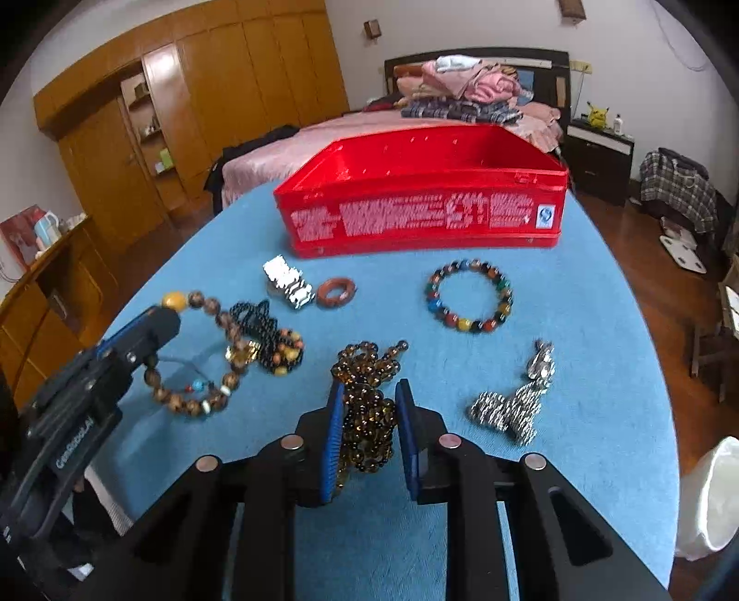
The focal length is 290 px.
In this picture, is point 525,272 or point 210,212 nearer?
point 525,272

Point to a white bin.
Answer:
[714,499]

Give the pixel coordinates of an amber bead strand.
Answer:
[367,407]

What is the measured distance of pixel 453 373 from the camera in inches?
5.69

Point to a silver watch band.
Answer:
(287, 279)

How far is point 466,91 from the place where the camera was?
3.065 ft

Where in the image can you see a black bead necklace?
(268, 338)

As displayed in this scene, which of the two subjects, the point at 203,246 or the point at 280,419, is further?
the point at 203,246

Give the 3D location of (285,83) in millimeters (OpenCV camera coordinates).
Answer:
(-983, -2697, 2375)

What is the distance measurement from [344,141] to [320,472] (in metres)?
0.42

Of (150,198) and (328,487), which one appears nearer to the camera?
(328,487)

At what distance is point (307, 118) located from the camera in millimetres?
2809

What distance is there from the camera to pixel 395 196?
0.20 meters

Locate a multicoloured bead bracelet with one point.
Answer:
(469,298)

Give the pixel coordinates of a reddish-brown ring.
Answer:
[336, 290]

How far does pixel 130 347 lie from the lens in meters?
0.10

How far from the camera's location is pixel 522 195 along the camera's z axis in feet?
0.58

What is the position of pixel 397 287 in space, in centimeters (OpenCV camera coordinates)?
(2.0, -2.0, 20.1)

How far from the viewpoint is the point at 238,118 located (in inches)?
90.75

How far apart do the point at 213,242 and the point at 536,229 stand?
1.258ft

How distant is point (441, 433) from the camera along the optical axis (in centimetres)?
8.2

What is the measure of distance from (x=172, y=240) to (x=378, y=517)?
9.358 feet

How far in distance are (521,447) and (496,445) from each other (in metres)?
0.01
